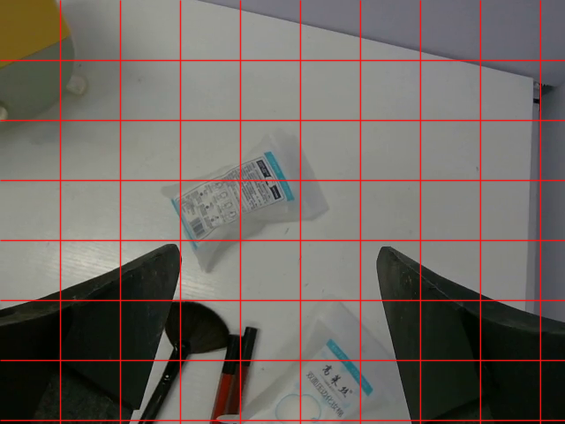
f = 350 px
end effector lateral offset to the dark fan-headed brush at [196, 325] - Left: 93 mm.
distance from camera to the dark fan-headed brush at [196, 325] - 361 mm.
